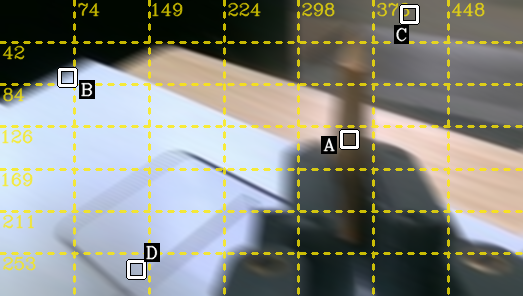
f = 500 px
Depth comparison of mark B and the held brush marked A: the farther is mark B.
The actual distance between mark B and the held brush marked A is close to 52.3 cm.
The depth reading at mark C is 150.0 cm.
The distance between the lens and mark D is 21.8 cm.
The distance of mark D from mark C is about 145.4 cm.
